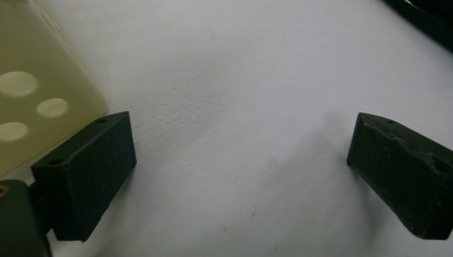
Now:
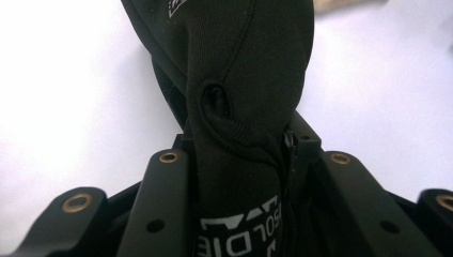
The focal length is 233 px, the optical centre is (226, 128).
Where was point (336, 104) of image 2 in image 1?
out of view
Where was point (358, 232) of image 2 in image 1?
on the gripper
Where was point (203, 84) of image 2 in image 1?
out of view
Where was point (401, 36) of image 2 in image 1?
out of view
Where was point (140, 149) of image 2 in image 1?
out of view
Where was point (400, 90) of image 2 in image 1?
out of view
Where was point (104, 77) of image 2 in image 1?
out of view
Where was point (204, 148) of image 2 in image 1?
out of view
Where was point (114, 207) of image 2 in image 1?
on the gripper
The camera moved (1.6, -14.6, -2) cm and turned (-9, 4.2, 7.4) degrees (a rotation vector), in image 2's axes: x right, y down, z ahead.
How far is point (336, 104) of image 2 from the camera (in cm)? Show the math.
Same point in image 1: out of view, so can't triangulate
Estimated depth ≈ 16.7 cm
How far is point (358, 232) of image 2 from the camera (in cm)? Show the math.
Same point in image 1: it moves with the camera, so can't triangulate
Estimated depth ≈ 5.2 cm
